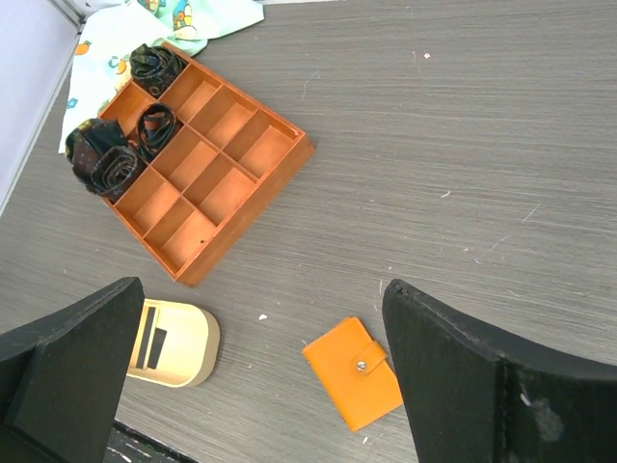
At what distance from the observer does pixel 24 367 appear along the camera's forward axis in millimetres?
73

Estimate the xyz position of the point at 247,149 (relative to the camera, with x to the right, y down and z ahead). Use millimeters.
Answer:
(-92, -122, 619)

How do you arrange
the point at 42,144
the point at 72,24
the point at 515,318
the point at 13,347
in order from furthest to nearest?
the point at 72,24 > the point at 42,144 > the point at 515,318 > the point at 13,347

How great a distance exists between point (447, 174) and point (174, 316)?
0.404 m

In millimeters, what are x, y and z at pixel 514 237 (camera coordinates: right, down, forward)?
(228, 7, 486)

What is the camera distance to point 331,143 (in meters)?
0.592

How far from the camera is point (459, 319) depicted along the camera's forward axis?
0.106 m

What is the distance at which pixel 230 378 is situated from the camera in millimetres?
519

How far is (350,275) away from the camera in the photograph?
1.714 ft

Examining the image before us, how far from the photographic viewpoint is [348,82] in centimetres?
61.7

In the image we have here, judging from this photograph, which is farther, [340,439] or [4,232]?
[4,232]

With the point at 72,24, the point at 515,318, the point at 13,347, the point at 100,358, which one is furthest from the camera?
the point at 72,24

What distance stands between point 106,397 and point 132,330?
2.8 cm

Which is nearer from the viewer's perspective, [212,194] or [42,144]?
[212,194]

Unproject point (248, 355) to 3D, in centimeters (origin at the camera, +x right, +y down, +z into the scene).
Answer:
(-7.7, 15.8, 52.4)

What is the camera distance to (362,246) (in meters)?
0.530

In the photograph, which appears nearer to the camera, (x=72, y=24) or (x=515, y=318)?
(x=515, y=318)

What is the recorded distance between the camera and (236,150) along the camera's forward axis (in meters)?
0.609

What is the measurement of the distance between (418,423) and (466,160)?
0.465 m

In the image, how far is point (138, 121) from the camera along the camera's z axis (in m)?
0.604

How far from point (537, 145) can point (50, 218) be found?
756 millimetres

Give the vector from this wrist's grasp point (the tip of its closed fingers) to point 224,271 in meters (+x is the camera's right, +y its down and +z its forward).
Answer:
(-0.100, 0.036, 0.424)

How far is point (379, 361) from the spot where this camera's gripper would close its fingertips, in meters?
0.348

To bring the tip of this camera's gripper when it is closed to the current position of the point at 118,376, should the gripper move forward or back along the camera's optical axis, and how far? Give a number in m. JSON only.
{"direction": "back", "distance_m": 0.027}

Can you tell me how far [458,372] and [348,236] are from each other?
445 mm

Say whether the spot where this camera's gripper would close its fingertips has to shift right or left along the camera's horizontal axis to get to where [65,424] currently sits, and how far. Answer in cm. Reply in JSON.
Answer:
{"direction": "left", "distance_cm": 3.7}

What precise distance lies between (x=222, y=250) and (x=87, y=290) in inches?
9.73
